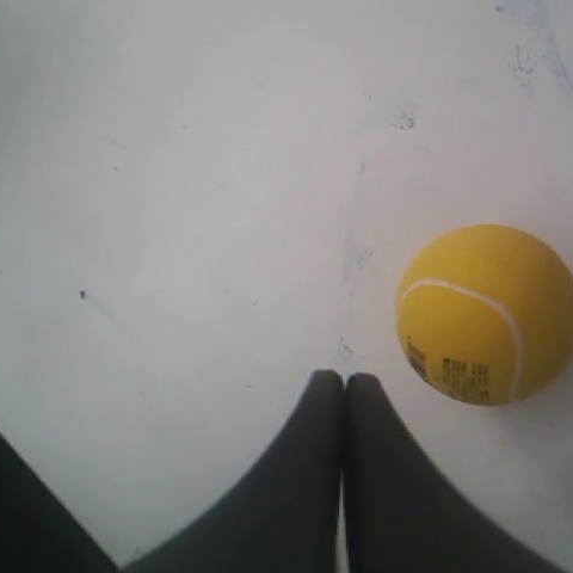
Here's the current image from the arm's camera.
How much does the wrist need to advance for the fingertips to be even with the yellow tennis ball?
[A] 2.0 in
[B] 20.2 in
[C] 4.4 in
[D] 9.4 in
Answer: [A]
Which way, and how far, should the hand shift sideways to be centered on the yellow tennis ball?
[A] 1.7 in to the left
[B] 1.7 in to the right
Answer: [B]
